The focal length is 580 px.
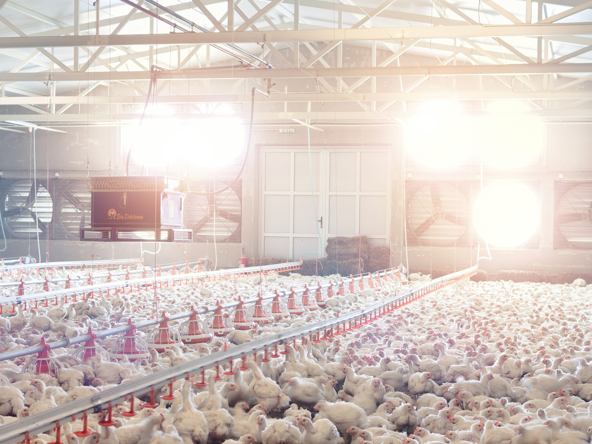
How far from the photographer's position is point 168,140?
17.9m

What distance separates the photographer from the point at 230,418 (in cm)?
429

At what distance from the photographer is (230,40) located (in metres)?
8.41

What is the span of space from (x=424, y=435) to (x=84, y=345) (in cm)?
365

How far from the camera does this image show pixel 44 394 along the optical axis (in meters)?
4.73

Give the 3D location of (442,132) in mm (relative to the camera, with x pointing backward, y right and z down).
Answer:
(-17440, 4392, -2675)

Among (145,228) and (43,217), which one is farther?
(43,217)

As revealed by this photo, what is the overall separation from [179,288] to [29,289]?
2.89 meters

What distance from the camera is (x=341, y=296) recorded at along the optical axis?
35.3 ft

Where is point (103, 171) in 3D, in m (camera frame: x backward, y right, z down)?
(-18.88, -6.29, -1.64)

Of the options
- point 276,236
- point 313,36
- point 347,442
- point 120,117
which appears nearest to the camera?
point 347,442

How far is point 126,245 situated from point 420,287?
10.7 meters

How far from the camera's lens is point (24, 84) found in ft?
55.0

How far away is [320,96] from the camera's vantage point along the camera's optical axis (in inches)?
498

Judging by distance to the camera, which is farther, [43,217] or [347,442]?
[43,217]

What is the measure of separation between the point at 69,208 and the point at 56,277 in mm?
7722

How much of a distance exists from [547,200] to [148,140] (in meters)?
11.3

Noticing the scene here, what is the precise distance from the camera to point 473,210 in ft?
56.5

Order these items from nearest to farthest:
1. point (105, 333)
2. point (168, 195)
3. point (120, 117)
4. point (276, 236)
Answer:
point (105, 333)
point (168, 195)
point (120, 117)
point (276, 236)

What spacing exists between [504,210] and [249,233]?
7.73 m

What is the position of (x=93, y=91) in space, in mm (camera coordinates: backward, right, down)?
(-16260, -5677, -3659)

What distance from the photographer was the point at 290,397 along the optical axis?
5060 mm

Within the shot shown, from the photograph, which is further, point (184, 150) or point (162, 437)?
point (184, 150)
